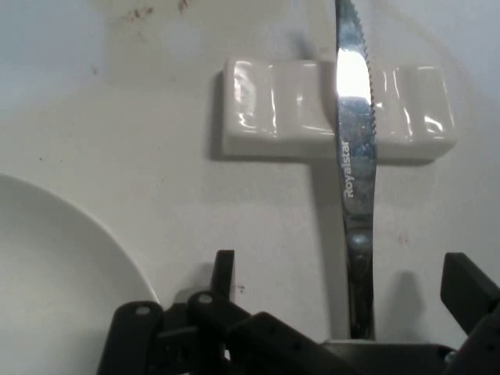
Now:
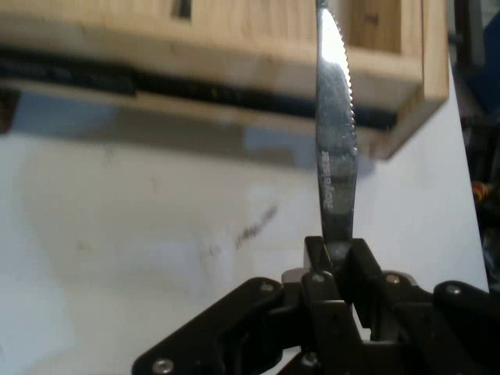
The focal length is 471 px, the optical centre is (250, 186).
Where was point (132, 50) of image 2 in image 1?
out of view
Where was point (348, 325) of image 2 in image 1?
on the gripper
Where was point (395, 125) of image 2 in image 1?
out of view
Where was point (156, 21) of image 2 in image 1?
out of view
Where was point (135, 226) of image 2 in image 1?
out of view
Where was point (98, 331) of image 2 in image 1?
out of view
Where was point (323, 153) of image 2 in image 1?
moved
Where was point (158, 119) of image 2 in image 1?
out of view
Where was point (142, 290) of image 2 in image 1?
[22, 66]
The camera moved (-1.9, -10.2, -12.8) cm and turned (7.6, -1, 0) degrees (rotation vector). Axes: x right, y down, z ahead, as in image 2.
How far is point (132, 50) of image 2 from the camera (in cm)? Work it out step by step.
Same point in image 1: out of view, so can't triangulate
Estimated depth ~ 29.8 cm
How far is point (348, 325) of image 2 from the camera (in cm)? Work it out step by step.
Same point in image 1: it moves with the camera, so can't triangulate
Estimated depth ~ 11.0 cm
